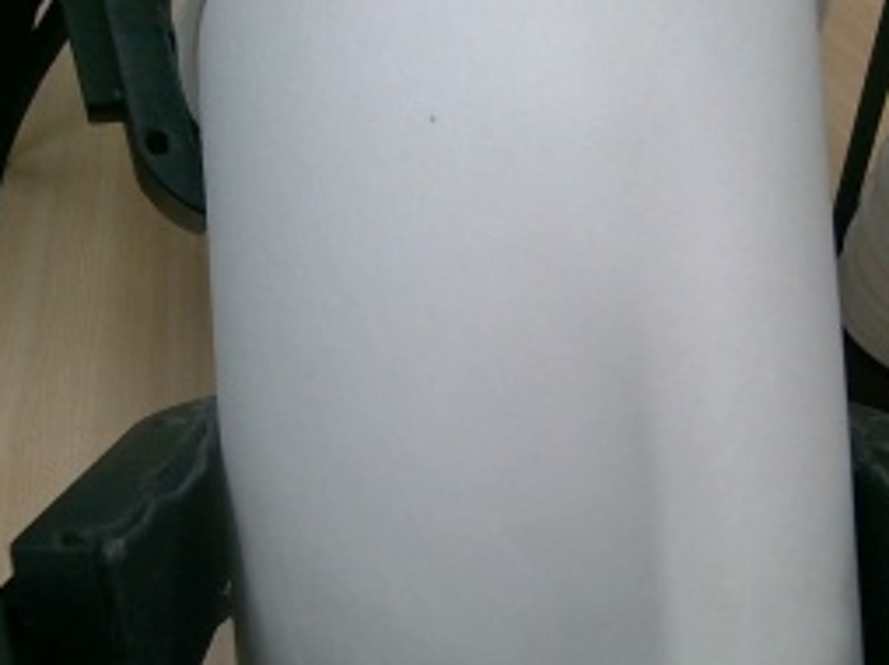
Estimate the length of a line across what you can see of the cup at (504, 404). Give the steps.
True span ≈ 6.2 cm
Edge pixels: (223, 422), (841, 383)
Span in pixels = √((841 − 223)² + (422 − 383)²) = 619 px
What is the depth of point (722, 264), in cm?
6.7
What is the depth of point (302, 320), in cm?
6.9
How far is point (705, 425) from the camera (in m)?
0.066
